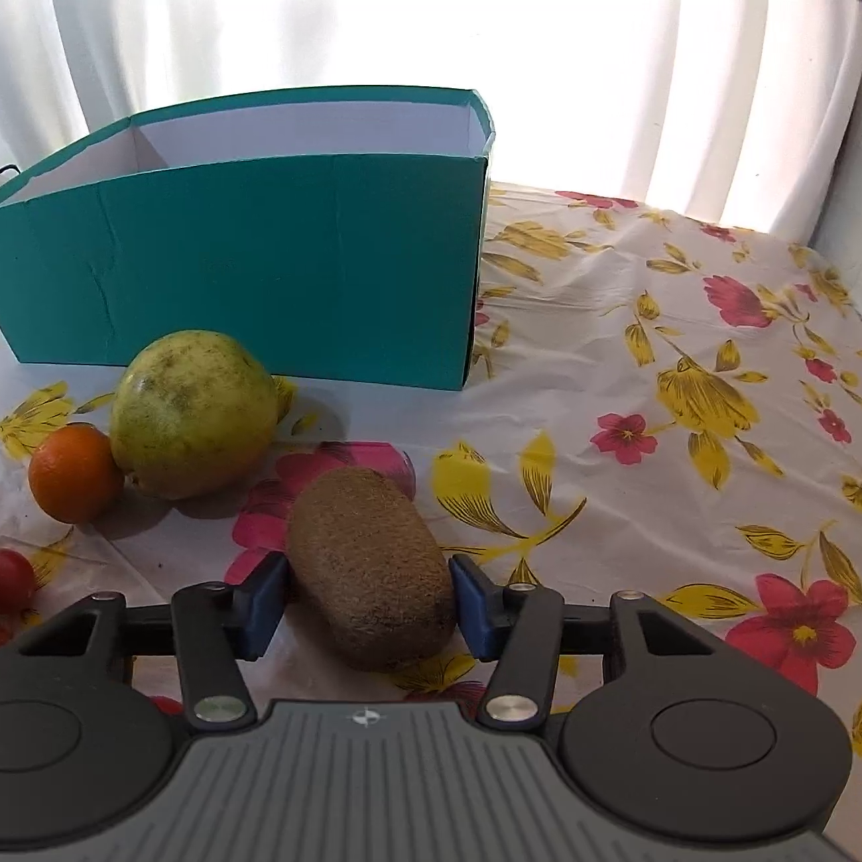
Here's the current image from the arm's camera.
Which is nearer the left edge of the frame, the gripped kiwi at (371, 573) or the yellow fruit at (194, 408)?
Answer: the yellow fruit
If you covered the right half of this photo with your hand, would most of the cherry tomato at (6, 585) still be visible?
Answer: yes
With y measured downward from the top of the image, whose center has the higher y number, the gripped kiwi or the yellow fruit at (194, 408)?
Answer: the gripped kiwi
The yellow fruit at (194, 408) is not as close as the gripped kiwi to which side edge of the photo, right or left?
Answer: right
